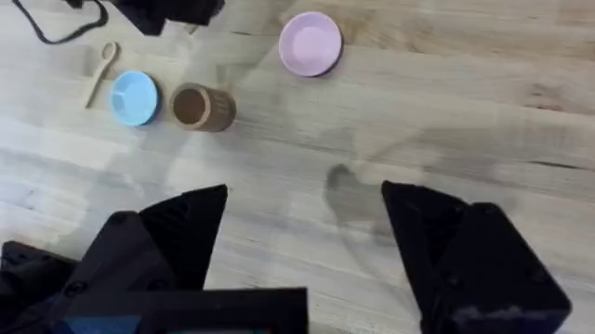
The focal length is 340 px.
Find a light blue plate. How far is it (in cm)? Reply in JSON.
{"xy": [133, 96], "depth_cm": 49.2}
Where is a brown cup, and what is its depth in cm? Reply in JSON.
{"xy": [199, 102], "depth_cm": 44.6}
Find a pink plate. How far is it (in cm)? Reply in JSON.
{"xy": [310, 42], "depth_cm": 42.6}
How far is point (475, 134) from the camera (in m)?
0.390
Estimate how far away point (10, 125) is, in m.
0.552
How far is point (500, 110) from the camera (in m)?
0.383
